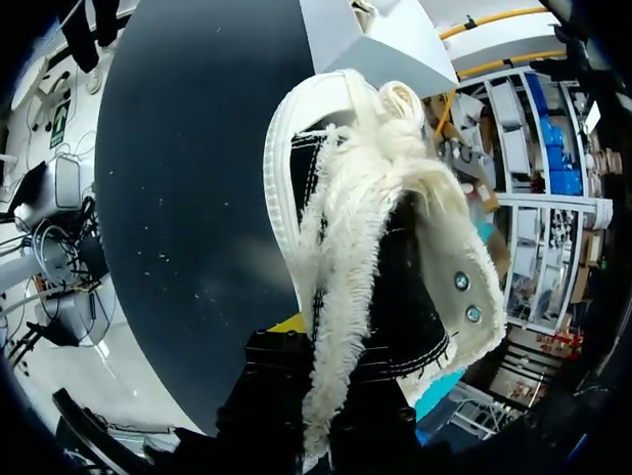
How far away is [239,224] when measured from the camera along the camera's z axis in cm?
29.2

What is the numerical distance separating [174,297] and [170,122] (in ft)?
0.82

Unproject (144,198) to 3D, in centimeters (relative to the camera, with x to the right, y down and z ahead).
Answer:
(-23.4, -5.2, 22.4)

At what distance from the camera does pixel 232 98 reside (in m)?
0.26

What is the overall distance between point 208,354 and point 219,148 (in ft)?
1.04

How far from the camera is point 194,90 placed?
0.759 feet

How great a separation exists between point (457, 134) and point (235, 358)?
2.23m

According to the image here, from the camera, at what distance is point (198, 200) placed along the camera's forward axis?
0.26 meters

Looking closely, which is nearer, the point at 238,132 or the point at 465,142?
the point at 238,132

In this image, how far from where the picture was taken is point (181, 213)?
252mm

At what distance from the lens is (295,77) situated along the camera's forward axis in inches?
11.76

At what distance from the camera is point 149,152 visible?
21.8 cm

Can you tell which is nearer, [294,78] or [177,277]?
[177,277]

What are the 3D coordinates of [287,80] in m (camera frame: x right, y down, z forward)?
(-0.049, -0.265, 0.295)

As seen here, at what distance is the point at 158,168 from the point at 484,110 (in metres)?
2.65

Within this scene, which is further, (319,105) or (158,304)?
(158,304)

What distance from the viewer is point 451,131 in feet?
5.00
